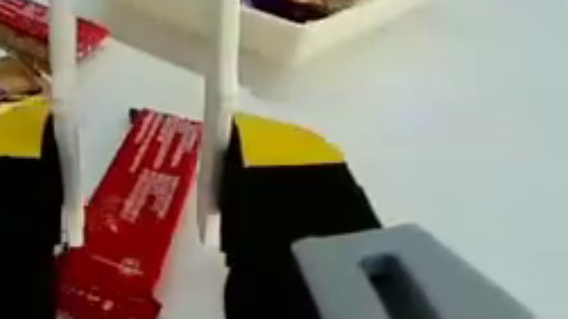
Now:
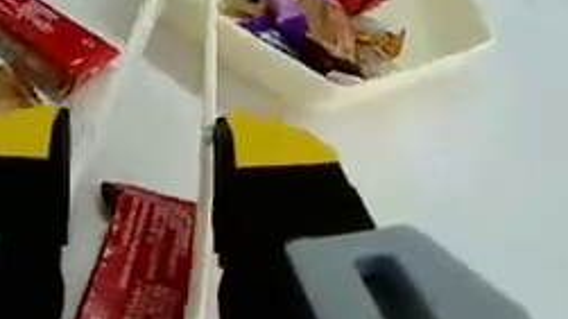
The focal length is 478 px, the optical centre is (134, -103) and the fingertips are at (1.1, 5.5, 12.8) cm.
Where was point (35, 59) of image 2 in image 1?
[36, 47]
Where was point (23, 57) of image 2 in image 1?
[26, 48]
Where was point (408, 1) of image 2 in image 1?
out of view
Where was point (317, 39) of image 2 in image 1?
out of view
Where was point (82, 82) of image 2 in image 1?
[79, 61]
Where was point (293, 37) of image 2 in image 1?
out of view
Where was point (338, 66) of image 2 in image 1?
[307, 15]
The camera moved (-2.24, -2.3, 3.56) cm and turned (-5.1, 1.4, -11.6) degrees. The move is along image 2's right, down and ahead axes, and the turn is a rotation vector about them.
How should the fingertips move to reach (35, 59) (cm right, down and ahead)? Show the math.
In image 1: (36, 47)
Lens distortion: small
With the camera's turn undone = (36, 47) rotated by (5.1, -1.4, 11.6) degrees = (3, -21)
Shift in y = -21 - 59 = -80 px
Pixels from centre = -21 - (-103) = 82 px
Depth = (focal length * move down - pixels from centre * move ahead) / shift = (478 * (-2.3) - 82 * 3.56) / (-80) = (-1099.4 - 291.92) / (-80) = -1391.32 / (-80) = 17.4 cm
Right of the camera ~ -3.8 cm
Down from the camera ~ 6.3 cm
From the fingertips = (right, down, depth) - fingertips = (-3.8, 6.3, 17.4) - (1.1, 5.5, 12.8) = (-4.9, 0.8, 4.6) cm
Is that point where the fingertips would close? no
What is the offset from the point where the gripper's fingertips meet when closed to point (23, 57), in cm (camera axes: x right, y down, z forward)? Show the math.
In image 1: (26, 48)
Lens distortion: noticeable, but triangulation still works here
With the camera's turn undone = (26, 48) rotated by (5.1, -1.4, 11.6) degrees = (-7, -22)
Shift in y = -22 - 57 = -79 px
Pixels from centre = -22 - (-103) = 81 px
Depth = (focal length * move down - pixels from centre * move ahead) / shift = (478 * (-2.3) - 81 * 3.56) / (-79) = (-1099.4 - 288.36) / (-79) = -1387.76 / (-79) = 17.6 cm
Right of the camera ~ -4.3 cm
Down from the camera ~ 6.3 cm
From the fingertips = (right, down, depth) - fingertips = (-4.3, 6.3, 17.6) - (1.1, 5.5, 12.8) = (-5.4, 0.8, 4.8) cm
Is that point where the fingertips would close? no
